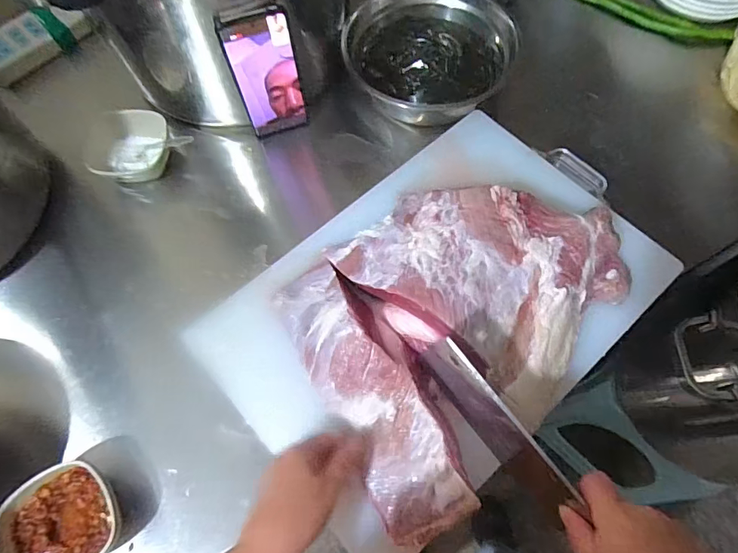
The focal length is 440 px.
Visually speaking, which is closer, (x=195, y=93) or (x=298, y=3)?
(x=298, y=3)

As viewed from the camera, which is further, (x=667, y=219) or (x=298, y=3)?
(x=667, y=219)

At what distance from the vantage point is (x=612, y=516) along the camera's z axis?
27.6cm

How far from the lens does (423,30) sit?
2.108 ft

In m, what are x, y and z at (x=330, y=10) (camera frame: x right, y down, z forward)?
(-0.048, -0.332, 0.575)

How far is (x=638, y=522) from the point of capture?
268 millimetres

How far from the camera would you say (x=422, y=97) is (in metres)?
0.599

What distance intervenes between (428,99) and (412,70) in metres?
0.050

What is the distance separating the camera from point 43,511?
1.369ft

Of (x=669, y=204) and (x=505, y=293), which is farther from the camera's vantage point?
(x=669, y=204)

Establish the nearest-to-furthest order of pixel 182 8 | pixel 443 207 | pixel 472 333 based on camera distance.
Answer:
pixel 472 333 → pixel 443 207 → pixel 182 8

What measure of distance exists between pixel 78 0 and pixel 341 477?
45.1cm

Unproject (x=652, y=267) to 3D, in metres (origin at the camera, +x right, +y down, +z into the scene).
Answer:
(0.322, -0.009, 0.494)

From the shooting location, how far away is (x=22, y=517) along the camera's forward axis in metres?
0.408

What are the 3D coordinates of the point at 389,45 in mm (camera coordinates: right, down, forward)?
(30, -319, 632)

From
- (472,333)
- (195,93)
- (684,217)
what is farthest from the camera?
(684,217)

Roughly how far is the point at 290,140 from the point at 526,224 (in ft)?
1.162

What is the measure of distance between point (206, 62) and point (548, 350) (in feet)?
1.816

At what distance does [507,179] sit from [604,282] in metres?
0.177

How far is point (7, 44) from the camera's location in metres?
0.646

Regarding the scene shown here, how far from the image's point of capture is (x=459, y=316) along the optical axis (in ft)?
1.316

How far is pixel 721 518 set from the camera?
1.046m

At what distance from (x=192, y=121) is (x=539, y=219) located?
0.479 meters
